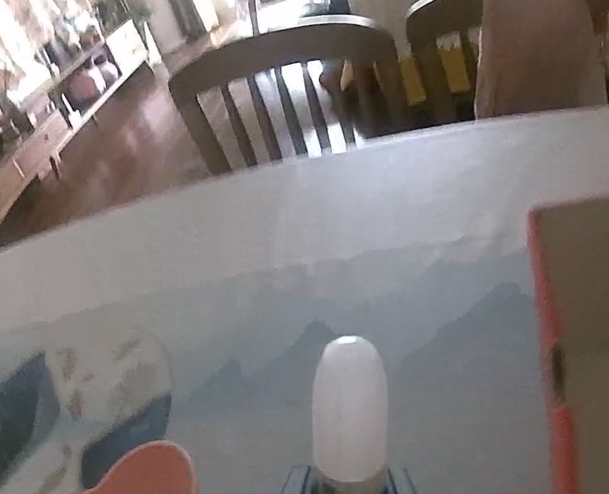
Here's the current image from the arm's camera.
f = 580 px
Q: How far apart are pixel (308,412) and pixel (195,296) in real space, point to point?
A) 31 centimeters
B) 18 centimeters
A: B) 18 centimeters
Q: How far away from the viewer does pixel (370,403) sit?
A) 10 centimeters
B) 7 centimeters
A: A) 10 centimeters
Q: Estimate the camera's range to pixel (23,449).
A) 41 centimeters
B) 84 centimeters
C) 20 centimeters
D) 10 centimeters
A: A) 41 centimeters
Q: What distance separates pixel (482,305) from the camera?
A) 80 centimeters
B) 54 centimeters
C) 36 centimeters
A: C) 36 centimeters
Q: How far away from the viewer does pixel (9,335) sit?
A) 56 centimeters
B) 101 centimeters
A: A) 56 centimeters
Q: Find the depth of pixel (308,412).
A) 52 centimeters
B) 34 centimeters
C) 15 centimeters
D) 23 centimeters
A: B) 34 centimeters
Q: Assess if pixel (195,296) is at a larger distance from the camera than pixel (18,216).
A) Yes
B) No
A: B) No
